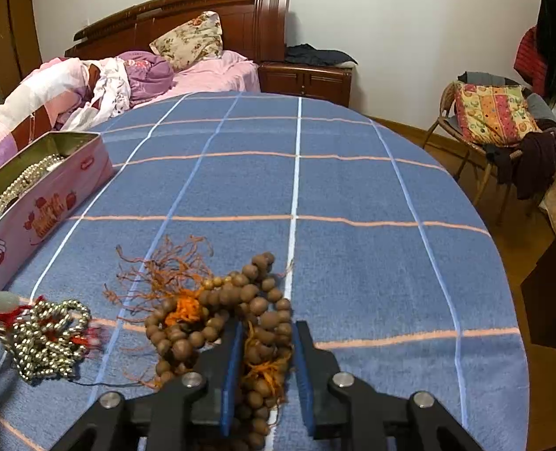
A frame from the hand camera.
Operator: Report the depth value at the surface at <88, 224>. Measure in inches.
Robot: 7
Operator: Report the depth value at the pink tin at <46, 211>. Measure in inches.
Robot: 7
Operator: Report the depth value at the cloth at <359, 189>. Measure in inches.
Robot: 8
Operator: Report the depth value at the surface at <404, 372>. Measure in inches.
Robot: 4
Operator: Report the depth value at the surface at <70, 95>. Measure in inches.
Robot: 28
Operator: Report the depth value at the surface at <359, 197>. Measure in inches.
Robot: 8
